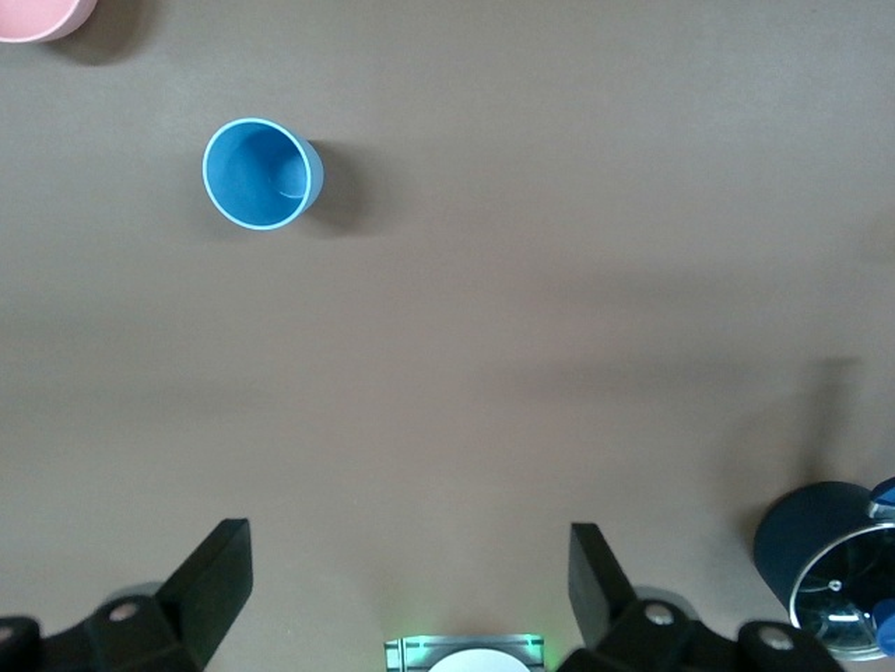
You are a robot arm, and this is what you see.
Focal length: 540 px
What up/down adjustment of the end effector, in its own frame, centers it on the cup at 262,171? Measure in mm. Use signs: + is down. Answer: -170
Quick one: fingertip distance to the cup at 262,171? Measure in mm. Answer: 412
